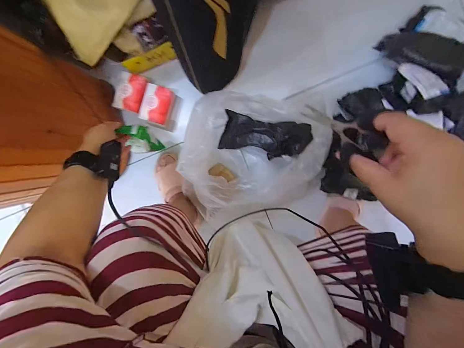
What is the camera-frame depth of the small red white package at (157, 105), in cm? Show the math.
Edge pixels: (163, 86), (152, 123)
Physical span across the line of sight ≈ 12.6 cm
Span in the image = √((163 − 152)² + (123 − 86)²) = 39 px
Focal length ≈ 220 px
Depth = focal length × physical span ÷ span in the image = 220 × 12.6 ÷ 39 = 71.1 cm
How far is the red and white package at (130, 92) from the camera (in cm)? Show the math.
Edge pixels: (135, 74), (123, 110)
Physical span across the line of sight ≈ 12.4 cm
Span in the image = √((135 − 123)² + (110 − 74)²) = 38 px
Depth = focal length × physical span ÷ span in the image = 220 × 12.4 ÷ 38 = 71.8 cm
